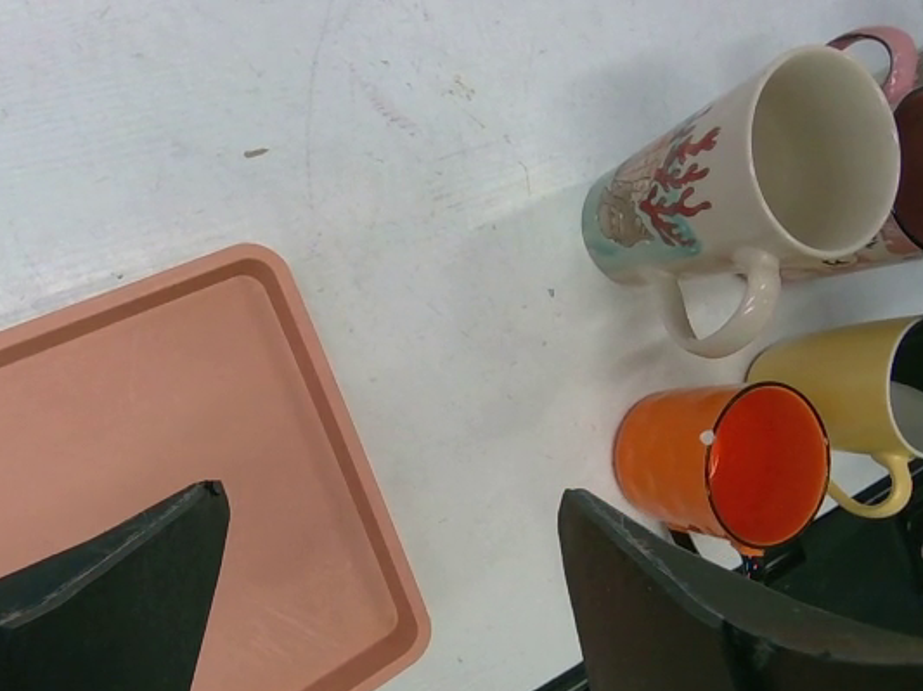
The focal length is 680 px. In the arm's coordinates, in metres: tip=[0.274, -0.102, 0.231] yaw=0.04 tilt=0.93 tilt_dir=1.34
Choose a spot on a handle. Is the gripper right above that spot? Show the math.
Handle: at (894, 38)
Going straight down, the gripper lands at: (269, 456)
Offset right in the picture ≈ 0.304 m
Offset up in the picture ≈ 0.217 m
Picture right, in the arm's axes = (cos(yaw), sin(yaw)) = (cos(0.04), sin(0.04)) = (0.999, 0.040)
Picture up, in the arm's axes = (-sin(yaw), cos(yaw)) = (-0.040, 0.999)
Move = offset right × picture right + offset up × picture up = 0.304 × (0.999, 0.040) + 0.217 × (-0.040, 0.999) = (0.295, 0.229) m
New position = tip + move = (0.274, -0.102) + (0.295, 0.229) = (0.569, 0.127) m
Length of the move = √(0.295² + 0.229²) = 0.373 m
Lined up (within 0.02 m)? 0.373 ≥ 0.02, so no
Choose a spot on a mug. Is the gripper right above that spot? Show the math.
Mug: at (774, 180)
Going straight down, the gripper lands at: (269, 456)
Offset right in the picture ≈ 0.259 m
Offset up in the picture ≈ 0.149 m
Picture right, in the arm's axes = (cos(yaw), sin(yaw)) = (cos(0.04), sin(0.04)) = (0.999, 0.040)
Picture up, in the arm's axes = (-sin(yaw), cos(yaw)) = (-0.040, 0.999)
Move = offset right × picture right + offset up × picture up = 0.259 × (0.999, 0.040) + 0.149 × (-0.040, 0.999) = (0.253, 0.159) m
New position = tip + move = (0.274, -0.102) + (0.253, 0.159) = (0.527, 0.057) m
Length of the move = √(0.253² + 0.159²) = 0.299 m
Lined up (within 0.02 m)? 0.299 ≥ 0.02, so no
